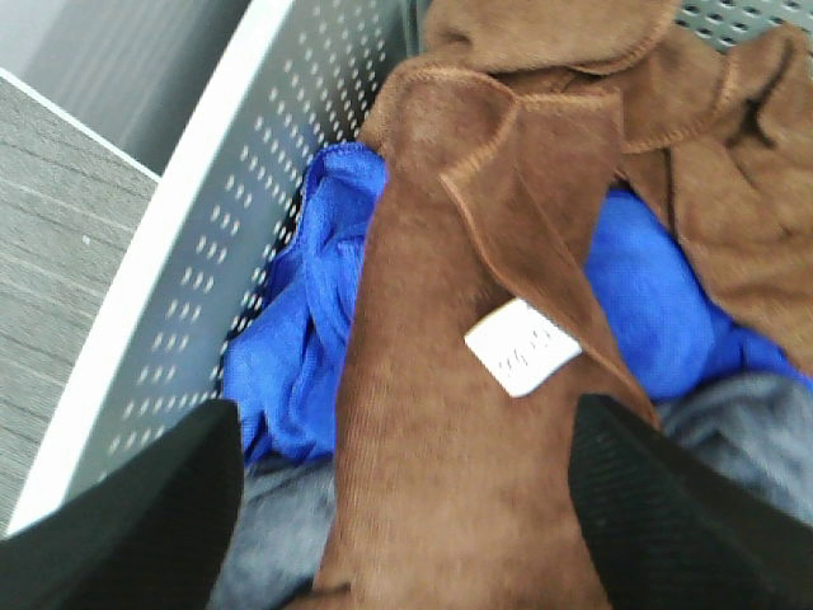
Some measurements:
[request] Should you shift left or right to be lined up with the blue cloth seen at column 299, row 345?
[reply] left
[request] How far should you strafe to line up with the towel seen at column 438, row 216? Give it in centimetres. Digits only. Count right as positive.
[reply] +1.4
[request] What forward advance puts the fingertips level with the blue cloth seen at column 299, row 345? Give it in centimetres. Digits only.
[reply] 11.6
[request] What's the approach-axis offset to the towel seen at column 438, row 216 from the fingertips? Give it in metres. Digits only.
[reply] 0.112
